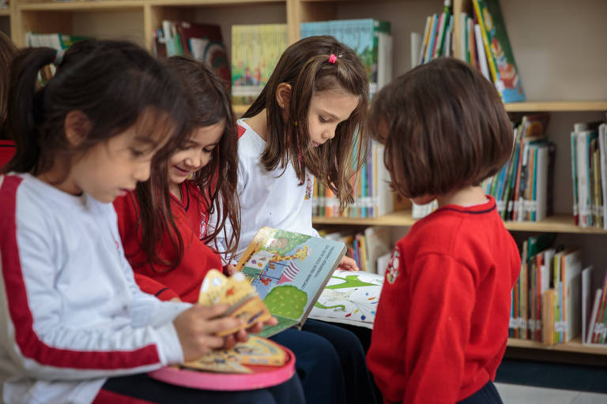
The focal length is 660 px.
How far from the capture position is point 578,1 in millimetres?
2324

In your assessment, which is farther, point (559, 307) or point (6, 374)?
point (559, 307)

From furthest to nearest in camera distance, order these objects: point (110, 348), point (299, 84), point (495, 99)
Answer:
point (299, 84), point (495, 99), point (110, 348)

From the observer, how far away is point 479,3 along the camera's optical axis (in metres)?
2.18

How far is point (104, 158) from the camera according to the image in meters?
0.90

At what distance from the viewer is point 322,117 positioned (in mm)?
1583

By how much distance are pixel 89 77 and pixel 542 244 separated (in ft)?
6.09

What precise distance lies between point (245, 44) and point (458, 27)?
0.77 meters

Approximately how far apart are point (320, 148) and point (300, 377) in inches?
28.8

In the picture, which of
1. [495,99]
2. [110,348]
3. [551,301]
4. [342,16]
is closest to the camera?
[110,348]

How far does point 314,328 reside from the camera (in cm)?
135

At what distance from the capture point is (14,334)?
848 millimetres

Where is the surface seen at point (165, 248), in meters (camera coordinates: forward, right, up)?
(1.23, -0.26, -0.09)

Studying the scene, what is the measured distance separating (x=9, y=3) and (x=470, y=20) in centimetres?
182

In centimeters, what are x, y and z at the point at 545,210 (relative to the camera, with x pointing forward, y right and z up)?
(235, 86, -3)

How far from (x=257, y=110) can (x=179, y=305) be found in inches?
32.7

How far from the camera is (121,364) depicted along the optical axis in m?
0.87

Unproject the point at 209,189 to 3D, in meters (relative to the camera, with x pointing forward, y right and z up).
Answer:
(1.42, -0.20, 0.03)

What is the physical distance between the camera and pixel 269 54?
241 cm

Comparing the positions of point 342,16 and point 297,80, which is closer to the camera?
point 297,80

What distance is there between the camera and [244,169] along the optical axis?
64.1 inches

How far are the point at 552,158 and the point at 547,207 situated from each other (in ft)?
0.59

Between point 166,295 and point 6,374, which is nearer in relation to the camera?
point 6,374
